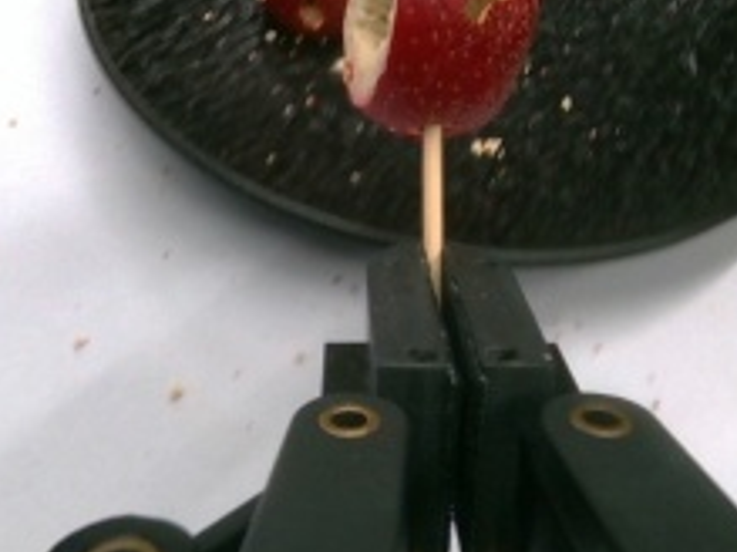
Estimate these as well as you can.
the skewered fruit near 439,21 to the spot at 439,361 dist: 3.8 centimeters
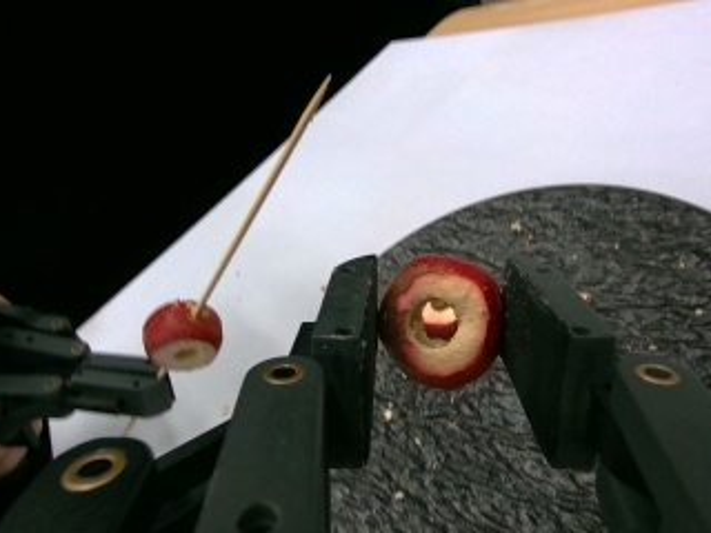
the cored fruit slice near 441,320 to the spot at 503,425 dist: 10.7 centimeters
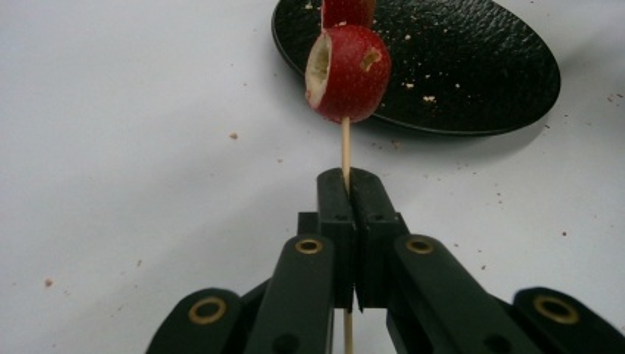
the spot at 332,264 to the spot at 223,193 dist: 11.2 centimeters
